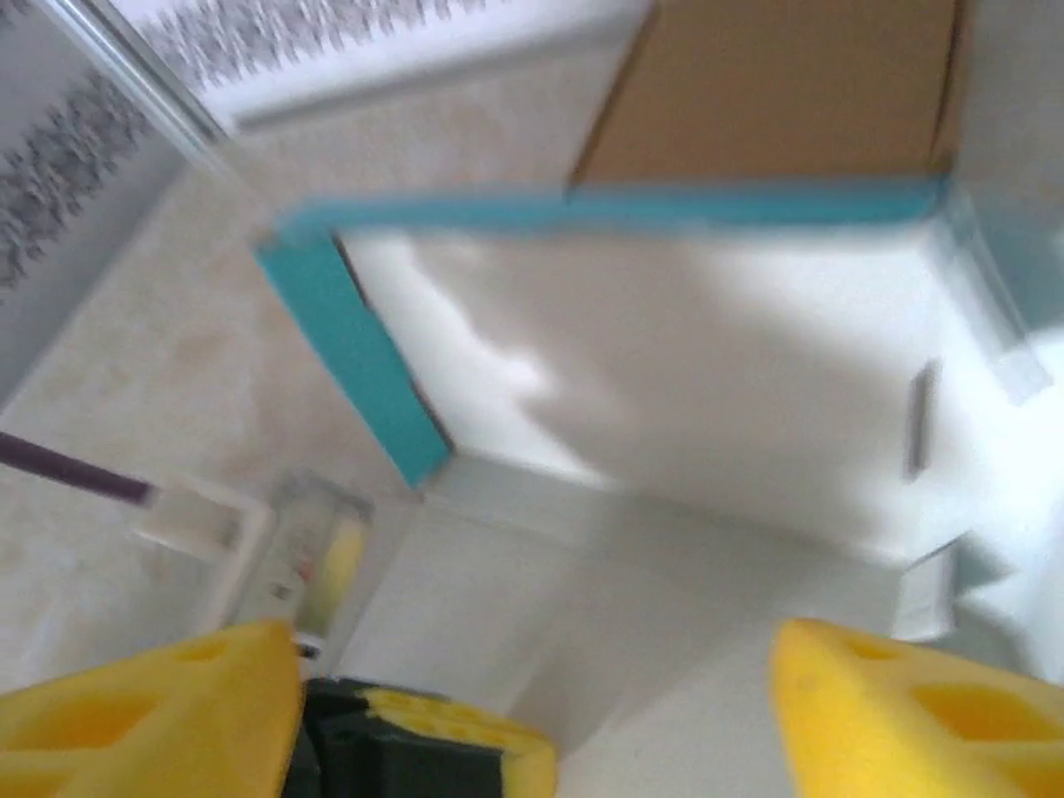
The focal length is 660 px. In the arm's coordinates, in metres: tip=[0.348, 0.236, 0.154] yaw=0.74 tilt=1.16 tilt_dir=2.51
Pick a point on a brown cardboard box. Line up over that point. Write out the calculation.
Brown cardboard box: at (733, 90)
Going straight down, the gripper lands at: (729, 784)
Gap right in the picture ≈ 0.064 m
Gap up in the picture ≈ 0.258 m
Picture right, in the arm's axes = (cos(yaw), sin(yaw)) = (cos(0.74), sin(0.74)) = (0.738, 0.674)
Picture up, in the arm's axes = (-sin(yaw), cos(yaw)) = (-0.674, 0.738)
Move = gap right * picture right + gap up * picture up = 0.064 * (0.738, 0.674) + 0.258 * (-0.674, 0.738) = (-0.127, 0.234) m
Goal = tip + move = (0.348, 0.236) + (-0.127, 0.234) = (0.221, 0.470) m
Distance to move = sqrt((-0.127)^2 + 0.234^2) = 0.266 m
Already lined up (within 0.02 m)? 0.266 >= 0.02, so no
